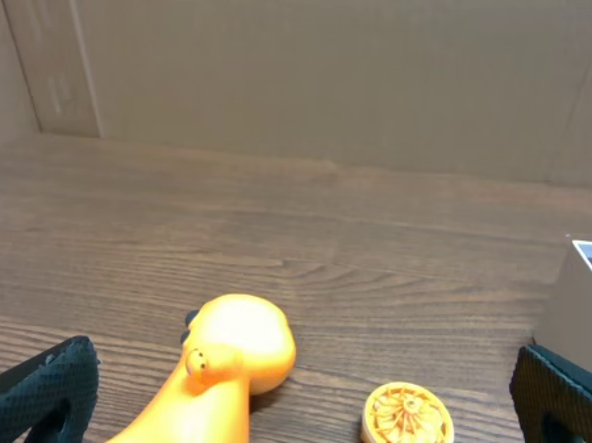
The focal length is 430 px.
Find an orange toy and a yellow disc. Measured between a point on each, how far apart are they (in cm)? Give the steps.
Orange toy: at (237, 355), depth ~ 23.3 cm
Yellow disc: at (404, 412), depth ~ 25.0 cm
Difference in the image plane ~ 10.3 cm
Depth difference = 25.0 - 23.3 = 1.7 cm
Distance = sqrt(difference in the image plane**2 + depth difference**2) = sqrt(10.3**2 + 1.7**2) = 10.4 cm
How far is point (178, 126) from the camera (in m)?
0.634
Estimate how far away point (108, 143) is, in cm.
65.2
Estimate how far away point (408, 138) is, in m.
0.586
